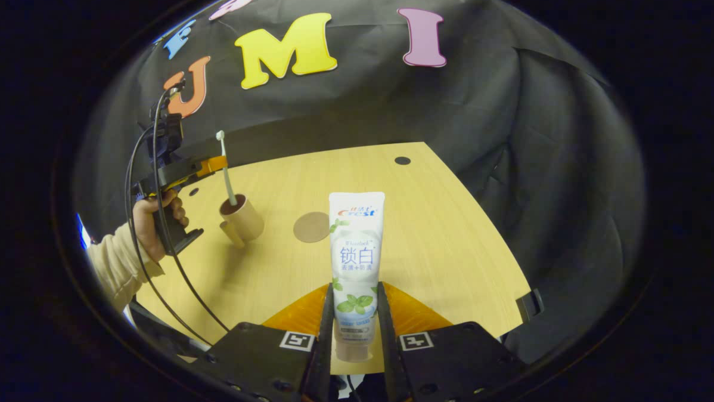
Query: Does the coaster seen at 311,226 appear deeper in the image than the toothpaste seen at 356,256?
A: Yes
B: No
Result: A
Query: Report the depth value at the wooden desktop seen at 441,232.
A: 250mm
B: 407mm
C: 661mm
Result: B
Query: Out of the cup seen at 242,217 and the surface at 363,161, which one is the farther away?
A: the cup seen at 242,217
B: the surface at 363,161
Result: B
